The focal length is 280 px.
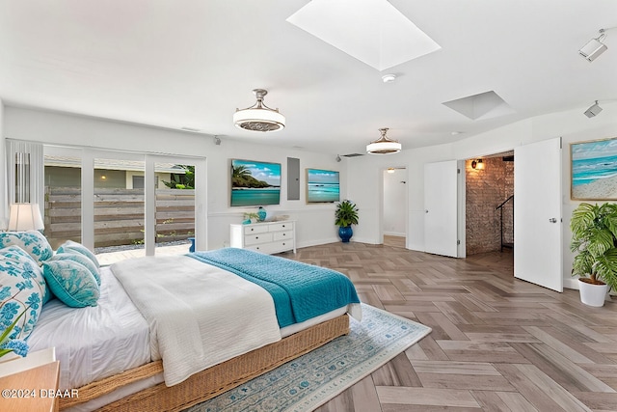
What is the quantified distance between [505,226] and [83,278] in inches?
299

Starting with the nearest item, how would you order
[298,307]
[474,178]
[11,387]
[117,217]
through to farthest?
1. [11,387]
2. [298,307]
3. [117,217]
4. [474,178]

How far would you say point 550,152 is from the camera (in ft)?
12.1

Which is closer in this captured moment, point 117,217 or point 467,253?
point 117,217

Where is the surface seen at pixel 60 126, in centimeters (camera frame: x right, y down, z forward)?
(-330, -105, 371)

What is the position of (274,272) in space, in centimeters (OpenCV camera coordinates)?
(-30, 59, 248)

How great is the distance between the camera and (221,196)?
533 centimetres

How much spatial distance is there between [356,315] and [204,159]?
3940 millimetres

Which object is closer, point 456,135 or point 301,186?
point 456,135

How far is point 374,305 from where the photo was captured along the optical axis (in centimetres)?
318

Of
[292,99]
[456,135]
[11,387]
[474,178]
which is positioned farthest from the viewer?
[474,178]

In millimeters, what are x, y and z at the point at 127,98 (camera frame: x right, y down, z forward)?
(-2021, -1197, 3125)

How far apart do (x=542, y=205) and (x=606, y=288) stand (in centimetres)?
118

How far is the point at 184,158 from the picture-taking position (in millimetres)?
4895

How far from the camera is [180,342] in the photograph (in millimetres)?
1560

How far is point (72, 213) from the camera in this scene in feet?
12.8

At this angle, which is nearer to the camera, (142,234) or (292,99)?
(292,99)

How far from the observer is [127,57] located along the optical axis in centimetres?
223

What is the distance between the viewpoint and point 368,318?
2828 millimetres

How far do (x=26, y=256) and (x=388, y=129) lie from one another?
14.7 feet

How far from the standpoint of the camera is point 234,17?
175cm

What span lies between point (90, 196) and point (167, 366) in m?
3.57

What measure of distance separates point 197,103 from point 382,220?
17.4 ft
